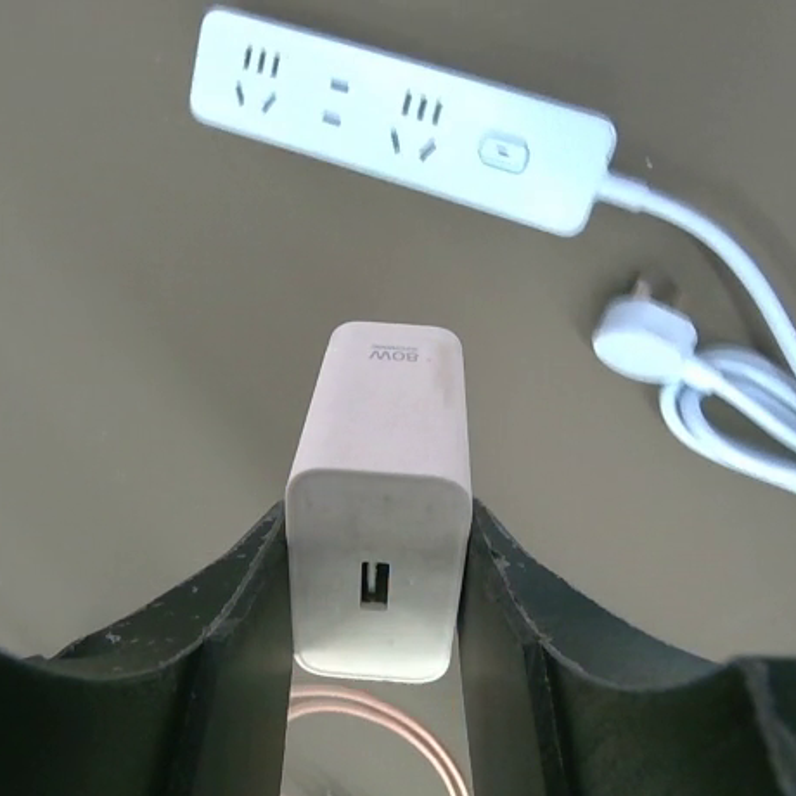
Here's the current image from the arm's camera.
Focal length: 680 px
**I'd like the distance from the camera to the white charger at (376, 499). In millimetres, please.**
110 millimetres.

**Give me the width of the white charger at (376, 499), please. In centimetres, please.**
3.1 centimetres.

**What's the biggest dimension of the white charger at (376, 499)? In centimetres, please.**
7.4 centimetres.

